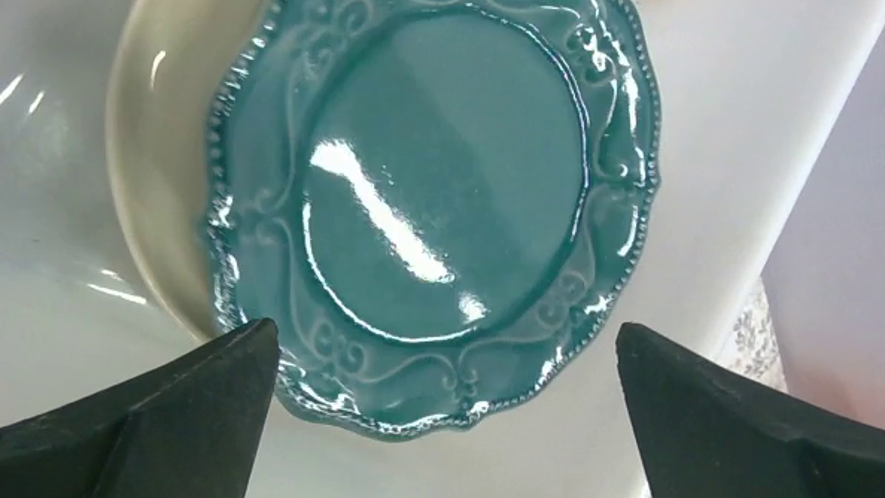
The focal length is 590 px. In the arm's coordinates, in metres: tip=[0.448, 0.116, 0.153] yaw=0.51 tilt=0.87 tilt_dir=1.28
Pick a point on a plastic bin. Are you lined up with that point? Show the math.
Plastic bin: at (784, 73)
Going straight down, the gripper lands at: (243, 231)
Gap right in the picture ≈ 0.243 m
Gap up in the picture ≈ 0.066 m
Picture right, in the arm's axes = (cos(yaw), sin(yaw)) = (cos(0.51), sin(0.51)) = (0.873, 0.488)
Picture up, in the arm's axes = (-sin(yaw), cos(yaw)) = (-0.488, 0.873)
Move = gap right · picture right + gap up · picture up = 0.243 · (0.873, 0.488) + 0.066 · (-0.488, 0.873) = (0.180, 0.176) m
Target = tip + move = (0.448, 0.116) + (0.180, 0.176) = (0.628, 0.292) m
Distance to move = √(0.180² + 0.176²) = 0.252 m
Lined up (within 0.02 m)? 0.252 ≥ 0.02, so no
